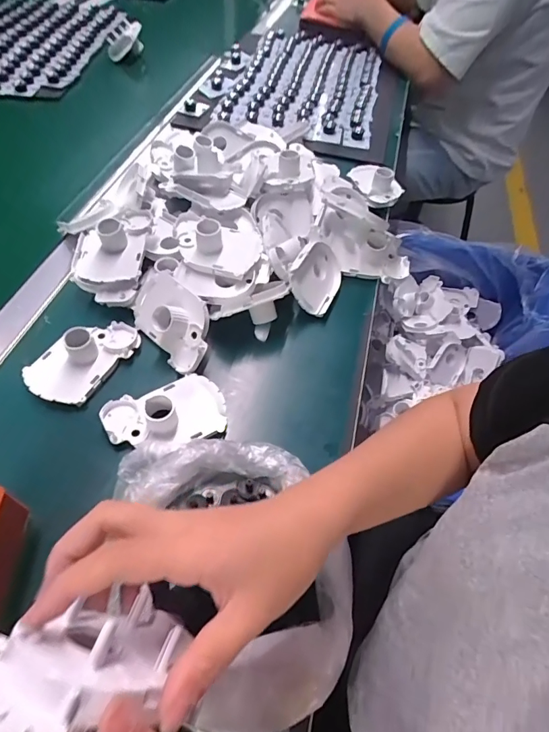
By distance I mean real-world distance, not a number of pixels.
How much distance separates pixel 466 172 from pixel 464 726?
1.104m

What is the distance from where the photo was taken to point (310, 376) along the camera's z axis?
1.477ft

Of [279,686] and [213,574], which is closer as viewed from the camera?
[213,574]

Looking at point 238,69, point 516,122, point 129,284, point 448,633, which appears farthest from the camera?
point 516,122

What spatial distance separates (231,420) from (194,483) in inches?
2.69

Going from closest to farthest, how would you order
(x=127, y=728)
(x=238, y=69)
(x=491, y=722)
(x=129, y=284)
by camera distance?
1. (x=127, y=728)
2. (x=491, y=722)
3. (x=129, y=284)
4. (x=238, y=69)

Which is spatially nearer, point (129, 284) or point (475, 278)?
point (129, 284)

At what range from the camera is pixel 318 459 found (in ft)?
1.242

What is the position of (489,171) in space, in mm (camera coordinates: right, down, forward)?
(520, -471, 1018)

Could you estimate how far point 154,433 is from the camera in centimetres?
36.6

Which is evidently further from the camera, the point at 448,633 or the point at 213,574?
the point at 448,633

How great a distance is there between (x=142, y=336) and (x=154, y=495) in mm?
179

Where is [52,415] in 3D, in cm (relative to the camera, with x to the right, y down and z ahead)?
(-20.2, 4.5, 38.3)

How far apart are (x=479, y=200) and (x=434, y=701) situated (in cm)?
118.7

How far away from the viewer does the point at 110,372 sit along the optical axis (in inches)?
16.15

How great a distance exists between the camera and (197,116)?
2.289 ft

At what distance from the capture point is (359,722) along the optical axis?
0.974 feet

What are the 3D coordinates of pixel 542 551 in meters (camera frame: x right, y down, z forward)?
(0.133, 0.092, 0.208)

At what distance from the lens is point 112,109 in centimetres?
76.1

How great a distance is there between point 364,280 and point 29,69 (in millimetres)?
697

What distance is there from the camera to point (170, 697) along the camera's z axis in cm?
17.2

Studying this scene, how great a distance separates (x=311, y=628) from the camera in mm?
278

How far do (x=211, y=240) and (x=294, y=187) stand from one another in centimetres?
15.4
